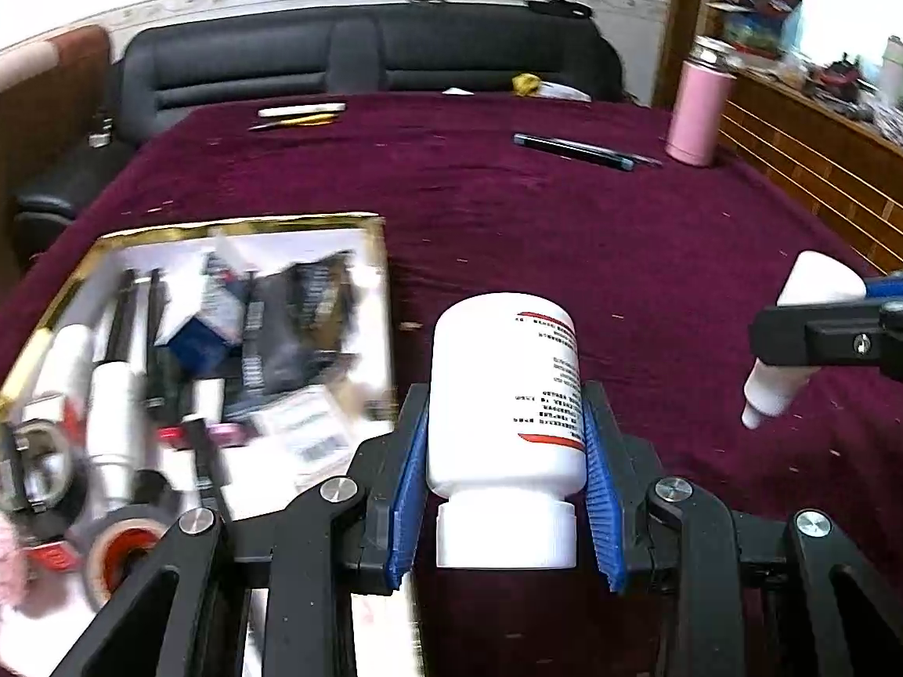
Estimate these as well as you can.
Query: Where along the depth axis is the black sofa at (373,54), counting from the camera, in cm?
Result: About 136.3 centimetres.
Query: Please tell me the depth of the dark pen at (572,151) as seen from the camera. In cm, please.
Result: Depth: 57.3 centimetres.
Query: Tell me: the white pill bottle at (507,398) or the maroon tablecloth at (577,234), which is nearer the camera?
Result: The white pill bottle sits closer.
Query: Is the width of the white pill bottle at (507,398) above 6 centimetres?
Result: no
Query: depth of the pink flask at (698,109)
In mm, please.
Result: The camera is 572 millimetres from the pink flask at (698,109).
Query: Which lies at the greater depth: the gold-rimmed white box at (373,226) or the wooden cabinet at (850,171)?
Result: The wooden cabinet is more distant.
